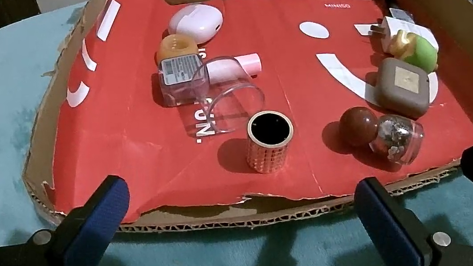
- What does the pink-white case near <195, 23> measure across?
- 4.5 cm
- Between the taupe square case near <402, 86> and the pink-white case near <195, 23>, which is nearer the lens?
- the taupe square case
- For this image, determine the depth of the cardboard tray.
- 10.9 cm
